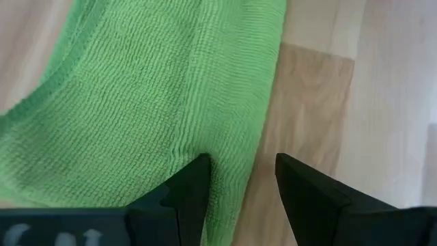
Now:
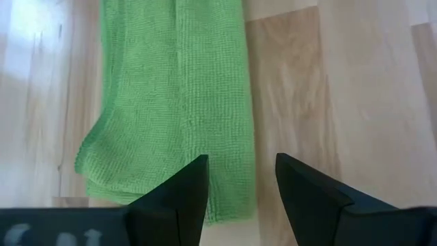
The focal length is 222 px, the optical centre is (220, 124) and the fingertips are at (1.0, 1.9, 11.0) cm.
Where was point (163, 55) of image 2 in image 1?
[168, 35]
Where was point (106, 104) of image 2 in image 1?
[59, 67]
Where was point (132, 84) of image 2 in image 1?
[108, 53]
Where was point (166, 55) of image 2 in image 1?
[172, 36]
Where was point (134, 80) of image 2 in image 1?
[112, 49]
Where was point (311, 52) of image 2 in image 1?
[334, 107]
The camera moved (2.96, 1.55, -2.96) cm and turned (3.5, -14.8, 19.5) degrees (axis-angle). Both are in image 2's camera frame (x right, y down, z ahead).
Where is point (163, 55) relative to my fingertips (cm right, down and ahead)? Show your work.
In image 1: (168, 35)
Lens distortion: small
With the camera's turn undone = (168, 35) rotated by (-3.5, 14.8, -19.5) degrees = (203, 65)
Parallax in x = 203 - 163 = 40 px
Pixels from centre = 203 - 220 = -17 px
Depth = (focal length * move right - pixels from centre * move ahead) / parallax = (222 * 2.96 - (-17) * (-2.96)) / 40 = (657.12 - 50.32) / 40 = 606.8 / 40 = 15.2 cm
Right of the camera = (x - centre x) * depth / focal length = (163 - 220) * 15.2 / 222 = -3.9 cm
Down from the camera = (y - centre y) * depth / focal length = (55 - 124) * 15.2 / 222 = -4.7 cm
From the fingertips = (right, down, depth) - fingertips = (-3.9, -4.7, 15.2) - (1.0, 1.9, 11.0) = (-4.9, -6.6, 4.2) cm
Would the fingertips close on that exact spot? no
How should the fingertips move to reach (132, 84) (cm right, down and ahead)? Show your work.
In image 1: (108, 53)
Lens distortion: small
With the camera's turn undone = (108, 53) rotated by (-3.5, 14.8, -19.5) degrees = (160, 101)
Parallax in x = 160 - 132 = 28 px
Pixels from centre = 160 - 220 = -60 px
Depth = (focal length * move right - pixels from centre * move ahead) / parallax = (222 * 2.96 - (-60) * (-2.96)) / 28 = (657.12 - 177.6) / 28 = 479.52 / 28 = 17.1 cm
Right of the camera = (x - centre x) * depth / focal length = (132 - 220) * 17.1 / 222 = -6.8 cm
Down from the camera = (y - centre y) * depth / focal length = (84 - 124) * 17.1 / 222 = -3.1 cm
From the fingertips = (right, down, depth) - fingertips = (-6.8, -3.1, 17.1) - (1.0, 1.9, 11.0) = (-7.8, -5.0, 6.1) cm
Would the fingertips close on that exact spot? no
